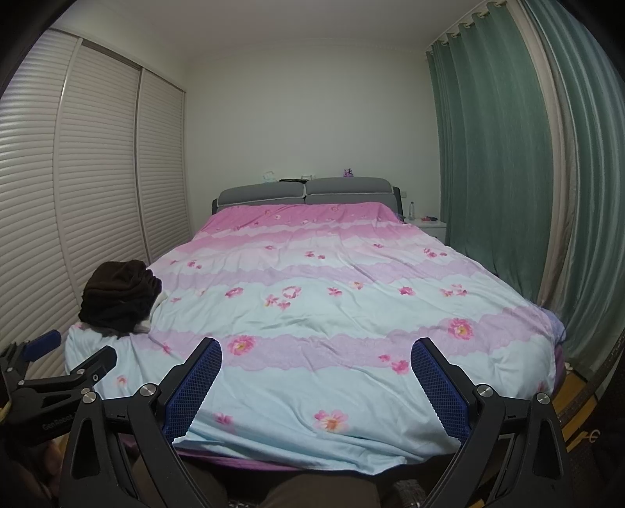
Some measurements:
Need depth of the grey headboard near <305, 192> from the camera.
a. 0.7 feet b. 1.6 feet c. 3.5 feet d. 7.6 feet
Answer: d
Need depth of the floral quilt near <332, 305> from the camera.
a. 1.3 feet b. 8.0 feet c. 4.3 feet d. 2.3 feet
Answer: d
Need depth of the white nightstand near <432, 227> from the camera.
a. 46.3 feet b. 25.7 feet c. 14.3 feet d. 7.9 feet
Answer: d
Need depth of the spot at <175, 360> from the camera.
a. 1.6 feet b. 3.0 feet
Answer: a
Need depth of the spot at <324, 185> from the camera.
a. 13.3 feet b. 4.4 feet c. 2.5 feet d. 7.6 feet
Answer: d
Need depth of the spot at <315, 97> from the camera.
a. 13.0 feet b. 7.2 feet
Answer: b
The spot at <479, 366> and the spot at <182, 254>: how much farther off is the second one?
a. 4.5 feet b. 1.6 feet c. 0.9 feet d. 2.7 feet
Answer: d
What's the z-distance of the spot at <493, 339> from the camera?
a. 0.8 feet b. 1.7 feet
Answer: b
